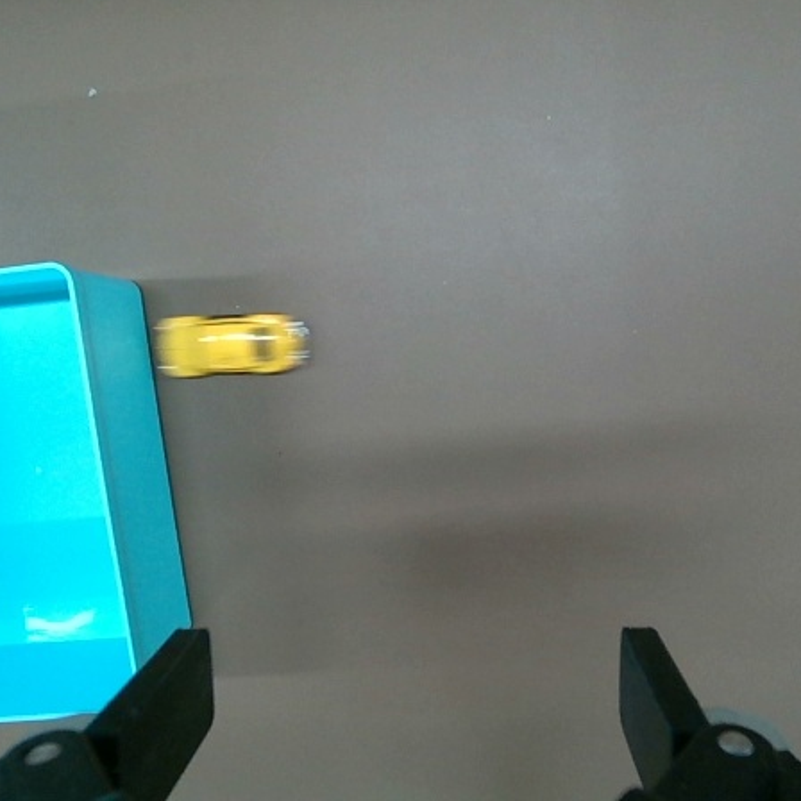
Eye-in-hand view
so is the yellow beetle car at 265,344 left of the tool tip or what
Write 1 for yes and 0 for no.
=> 1
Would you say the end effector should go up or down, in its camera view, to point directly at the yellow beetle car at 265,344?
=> Up, toward the yellow beetle car at 265,344.
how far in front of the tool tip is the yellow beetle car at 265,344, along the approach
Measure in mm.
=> 386 millimetres.
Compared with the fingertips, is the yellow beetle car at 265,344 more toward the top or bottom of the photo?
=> The yellow beetle car at 265,344 is nearer the top of the photo than the fingertips.
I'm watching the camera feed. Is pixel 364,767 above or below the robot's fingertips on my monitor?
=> In the image, pixel 364,767 is below the robot's fingertips.
